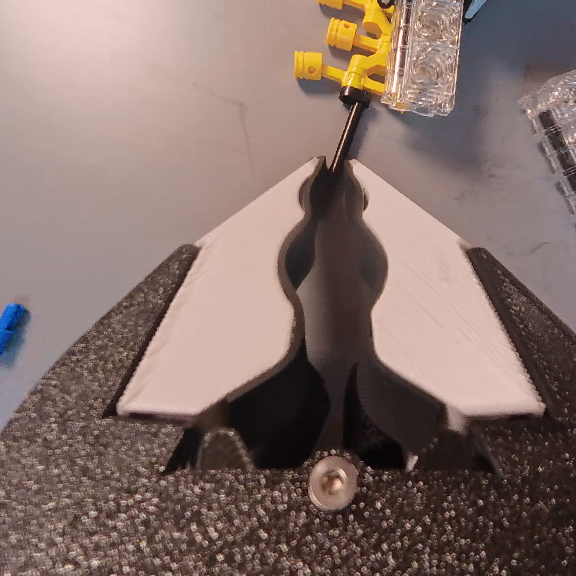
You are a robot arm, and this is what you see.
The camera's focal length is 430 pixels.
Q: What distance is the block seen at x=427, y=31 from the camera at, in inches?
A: 5.0 in
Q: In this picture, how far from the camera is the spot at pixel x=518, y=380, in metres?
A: 0.068 m
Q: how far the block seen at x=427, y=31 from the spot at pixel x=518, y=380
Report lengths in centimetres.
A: 11.7 cm
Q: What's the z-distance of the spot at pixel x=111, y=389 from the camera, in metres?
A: 0.075 m
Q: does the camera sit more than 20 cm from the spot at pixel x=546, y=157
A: no
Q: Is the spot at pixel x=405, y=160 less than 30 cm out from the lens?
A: yes
